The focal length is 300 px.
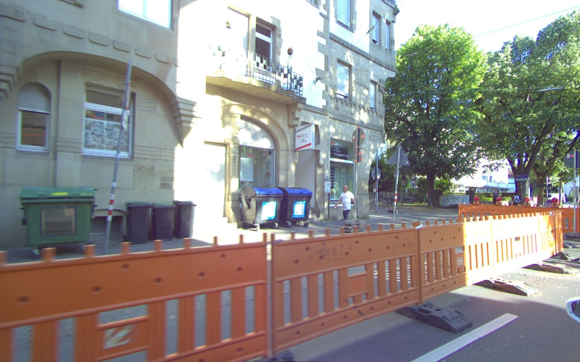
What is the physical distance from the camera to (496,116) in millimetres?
26453

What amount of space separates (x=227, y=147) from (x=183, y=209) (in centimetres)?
317

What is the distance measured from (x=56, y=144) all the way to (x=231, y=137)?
507 cm

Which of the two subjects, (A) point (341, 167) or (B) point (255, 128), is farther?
(A) point (341, 167)

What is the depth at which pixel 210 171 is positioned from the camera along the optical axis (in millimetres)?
10552

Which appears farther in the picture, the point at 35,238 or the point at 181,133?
the point at 181,133

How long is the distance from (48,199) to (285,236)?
18.9ft

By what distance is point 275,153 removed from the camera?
12332 mm

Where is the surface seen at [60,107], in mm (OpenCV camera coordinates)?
(-5748, -1804, 7389)

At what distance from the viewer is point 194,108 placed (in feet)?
29.6

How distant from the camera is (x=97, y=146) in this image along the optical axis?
822 centimetres

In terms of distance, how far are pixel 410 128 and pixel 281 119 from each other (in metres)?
16.8

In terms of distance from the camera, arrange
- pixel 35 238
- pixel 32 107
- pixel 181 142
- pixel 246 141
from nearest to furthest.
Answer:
pixel 35 238 < pixel 32 107 < pixel 181 142 < pixel 246 141

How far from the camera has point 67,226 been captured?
639cm

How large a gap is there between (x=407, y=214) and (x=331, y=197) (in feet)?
19.3

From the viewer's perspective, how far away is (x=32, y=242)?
6.08 m

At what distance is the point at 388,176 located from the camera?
35.7 metres

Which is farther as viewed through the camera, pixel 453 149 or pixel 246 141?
pixel 453 149

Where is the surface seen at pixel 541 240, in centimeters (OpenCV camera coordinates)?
(548, 121, 653)

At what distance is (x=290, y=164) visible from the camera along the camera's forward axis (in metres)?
12.4

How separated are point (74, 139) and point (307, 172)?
906 cm

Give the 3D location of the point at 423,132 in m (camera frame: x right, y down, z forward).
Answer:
(10.50, -3.86, 23.69)

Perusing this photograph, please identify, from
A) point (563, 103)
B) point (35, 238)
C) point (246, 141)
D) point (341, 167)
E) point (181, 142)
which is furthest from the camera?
point (563, 103)
